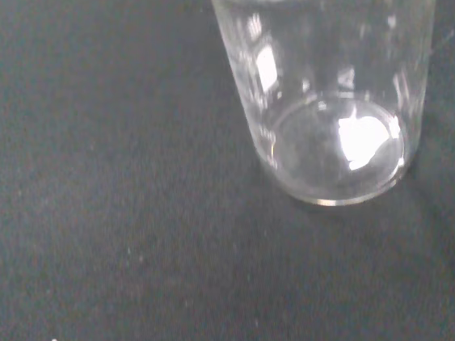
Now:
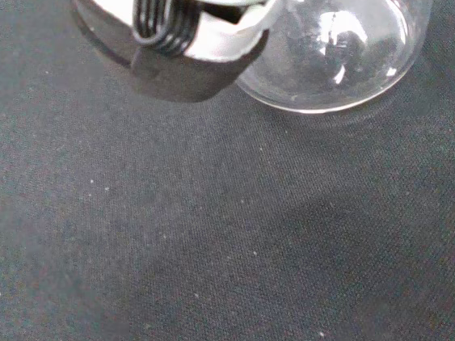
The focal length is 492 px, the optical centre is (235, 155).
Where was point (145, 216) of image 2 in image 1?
[167, 283]
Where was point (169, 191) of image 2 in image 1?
[187, 263]
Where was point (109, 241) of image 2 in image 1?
[139, 303]
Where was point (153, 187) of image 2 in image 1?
[174, 258]
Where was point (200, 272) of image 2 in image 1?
[209, 336]
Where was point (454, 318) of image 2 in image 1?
out of view
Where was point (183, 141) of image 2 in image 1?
[199, 217]
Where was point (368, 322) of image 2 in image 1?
out of view
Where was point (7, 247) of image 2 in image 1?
[58, 304]
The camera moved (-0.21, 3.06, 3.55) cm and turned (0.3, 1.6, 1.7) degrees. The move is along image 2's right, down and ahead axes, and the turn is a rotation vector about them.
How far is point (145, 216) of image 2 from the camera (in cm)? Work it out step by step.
Same point in image 1: (167, 283)
Lens distortion: small
With the camera's turn undone = (167, 283) rotated by (-0.3, -1.6, -1.7) degrees = (157, 288)
Disparity in y = 288 - 216 = 72 px
Pixels from centre = 288 - 155 = 133 px
Depth = (focal length · move down - pixels from centre · move ahead) / disparity = (492 · 3.06 - 133 · 3.55) / 72 = (1505.52 - 472.15) / 72 = 1033.37 / 72 = 14.4 cm
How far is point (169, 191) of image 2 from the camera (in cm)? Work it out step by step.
Same point in image 1: (187, 263)
Lens distortion: small
With the camera's turn undone = (187, 263) rotated by (-0.3, -1.6, -1.7) degrees = (176, 268)
Disparity in y = 268 - 191 = 77 px
Pixels from centre = 268 - 155 = 113 px
Depth = (focal length · move down - pixels from centre · move ahead) / disparity = (492 · 3.06 - 113 · 3.55) / 77 = (1505.52 - 401.15) / 77 = 1104.37 / 77 = 14.3 cm
